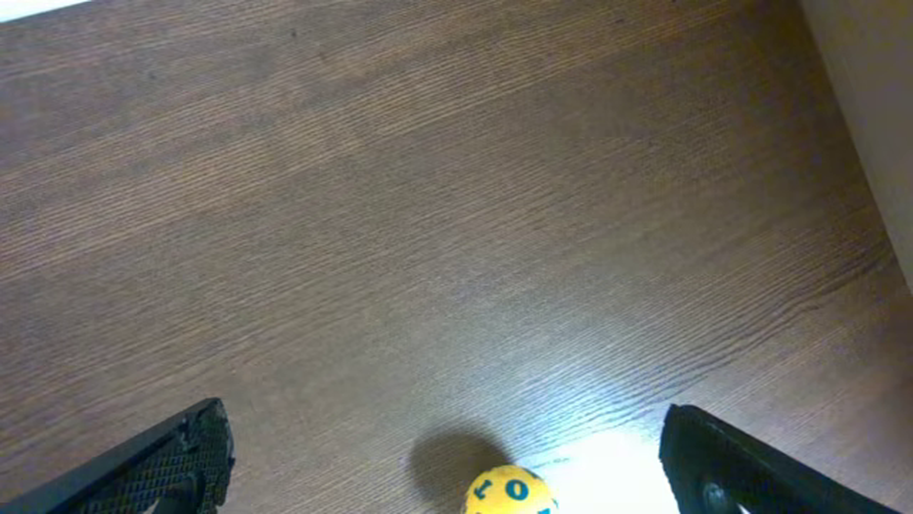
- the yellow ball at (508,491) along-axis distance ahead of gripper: 5.4 in
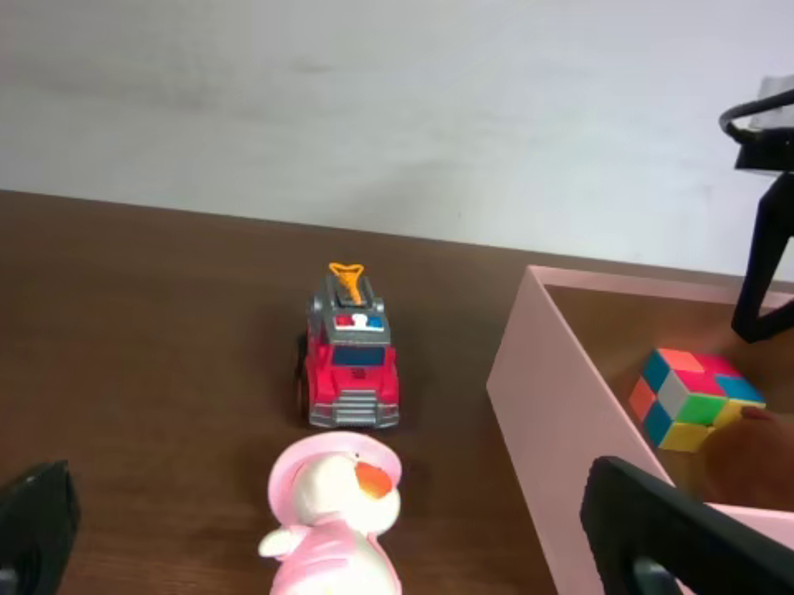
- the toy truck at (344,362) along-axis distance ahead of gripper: 7.8 in
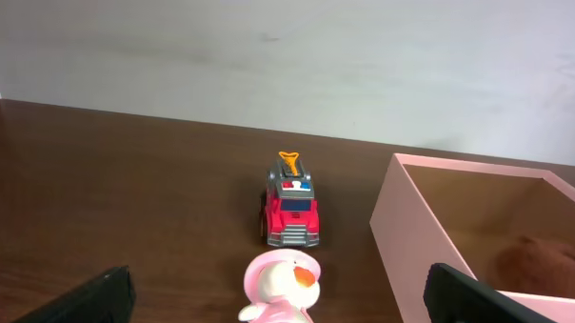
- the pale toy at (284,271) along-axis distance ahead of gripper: 4.7 in
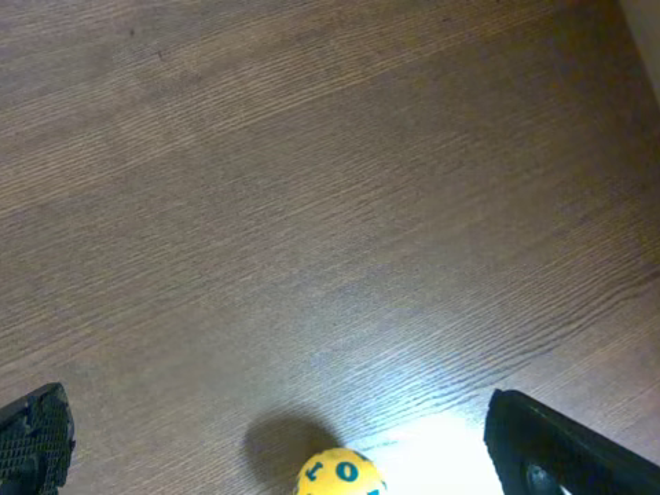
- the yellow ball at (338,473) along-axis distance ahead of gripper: 5.4 in
